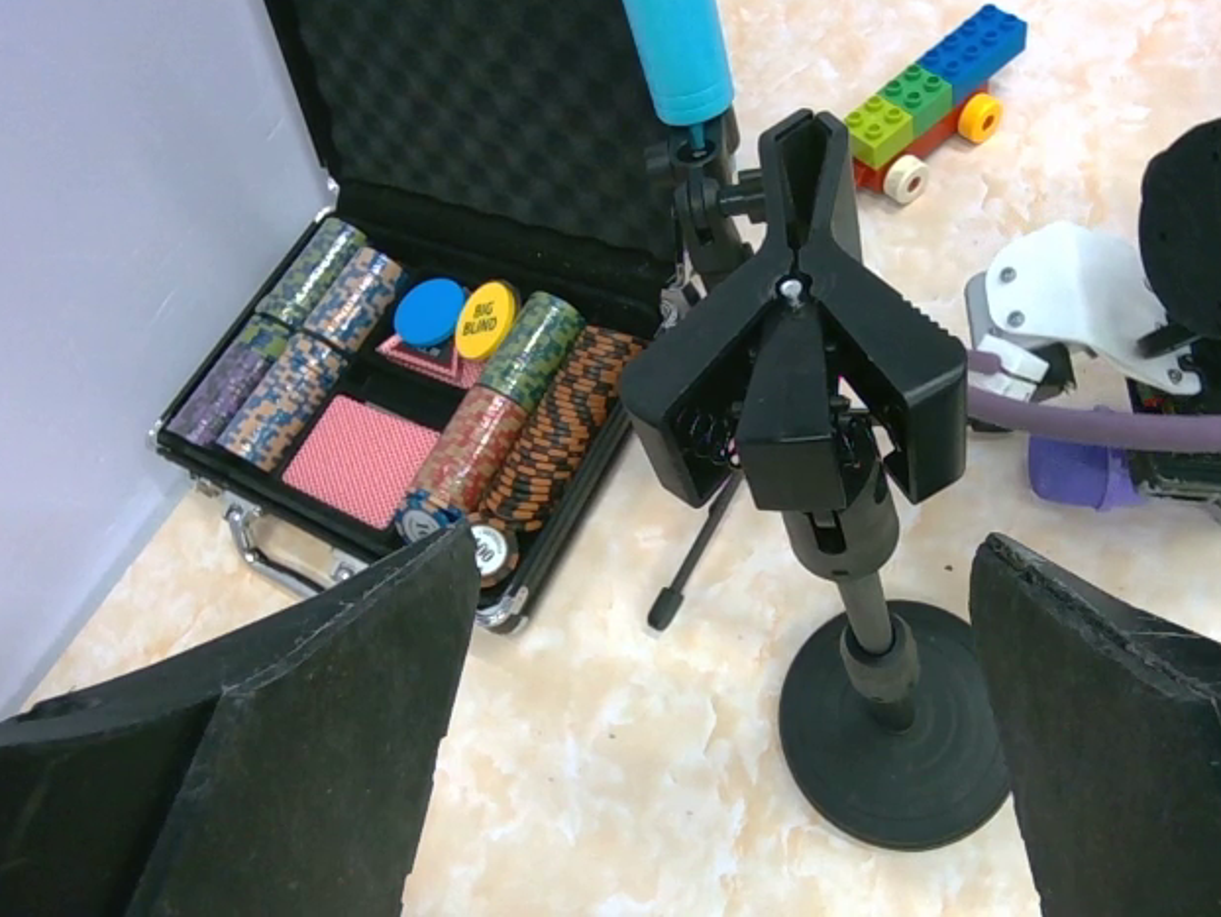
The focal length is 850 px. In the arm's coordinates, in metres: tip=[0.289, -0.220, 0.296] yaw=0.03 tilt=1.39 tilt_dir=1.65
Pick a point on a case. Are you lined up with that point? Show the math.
Case: pixel (472, 93)
Where the gripper would land, going straight down: (714, 556)
Offset right in the image ≈ -0.189 m
Offset up in the image ≈ 0.369 m
Image right, in the arm's axes = (cos(yaw), sin(yaw)) = (cos(0.03), sin(0.03)) = (1.000, 0.030)
Image up, in the arm's axes = (-sin(yaw), cos(yaw)) = (-0.030, 1.000)
Move = offset right × image right + offset up × image up = -0.189 × (1.000, 0.030) + 0.369 × (-0.030, 1.000) = (-0.200, 0.363) m
Target = tip + move = (0.289, -0.220) + (-0.200, 0.363) = (0.089, 0.143) m
Distance to move = √((-0.200)² + 0.363²) = 0.414 m
Lined up (within 0.02 m)? 0.414 ≥ 0.02, so no
